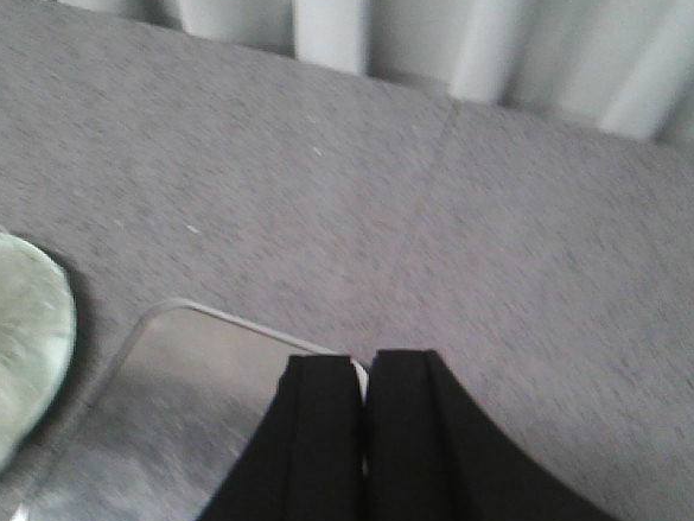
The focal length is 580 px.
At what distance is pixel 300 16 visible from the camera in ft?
1.65

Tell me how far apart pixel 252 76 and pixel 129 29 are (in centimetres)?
13.2

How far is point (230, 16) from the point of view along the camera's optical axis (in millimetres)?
532

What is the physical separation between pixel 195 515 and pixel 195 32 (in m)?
0.42

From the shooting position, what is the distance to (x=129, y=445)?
1.036 ft

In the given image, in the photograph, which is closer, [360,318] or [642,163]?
[360,318]

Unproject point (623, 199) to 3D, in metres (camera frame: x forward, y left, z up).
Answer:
(0.454, -0.214, 0.047)

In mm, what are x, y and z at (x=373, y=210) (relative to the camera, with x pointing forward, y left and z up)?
(443, -20, 38)

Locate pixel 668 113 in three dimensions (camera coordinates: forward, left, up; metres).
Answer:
(0.472, -0.260, 0.119)

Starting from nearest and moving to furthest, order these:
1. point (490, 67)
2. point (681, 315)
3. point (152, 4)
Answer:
point (681, 315) < point (490, 67) < point (152, 4)

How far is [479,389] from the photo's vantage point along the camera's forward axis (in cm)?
37.3

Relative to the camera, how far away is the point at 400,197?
0.45 meters

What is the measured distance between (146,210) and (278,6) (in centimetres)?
23.8

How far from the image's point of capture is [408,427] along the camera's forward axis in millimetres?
89

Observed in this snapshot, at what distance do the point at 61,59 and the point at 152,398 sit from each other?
1.147 feet

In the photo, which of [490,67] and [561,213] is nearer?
[561,213]

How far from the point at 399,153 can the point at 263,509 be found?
42.3cm

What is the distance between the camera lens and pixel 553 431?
362 millimetres

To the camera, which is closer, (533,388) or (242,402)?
(242,402)

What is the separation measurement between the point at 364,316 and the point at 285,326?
0.05 metres

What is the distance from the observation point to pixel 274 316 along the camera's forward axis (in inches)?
15.55

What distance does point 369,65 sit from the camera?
20.51 inches

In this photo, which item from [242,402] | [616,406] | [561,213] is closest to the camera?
[242,402]
